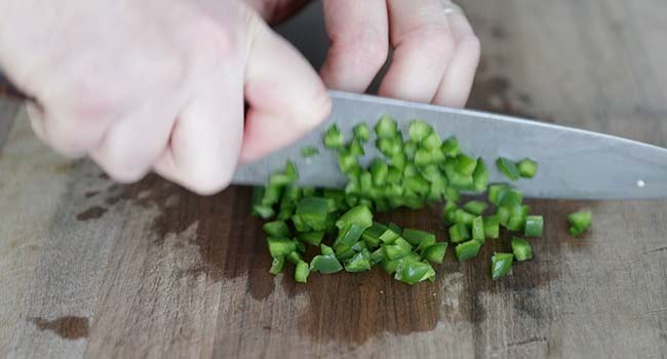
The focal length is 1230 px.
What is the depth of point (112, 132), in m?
0.332
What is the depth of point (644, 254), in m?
0.402
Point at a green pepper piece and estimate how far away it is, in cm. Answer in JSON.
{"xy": [414, 272], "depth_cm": 38.6}
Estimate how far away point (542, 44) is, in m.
0.500
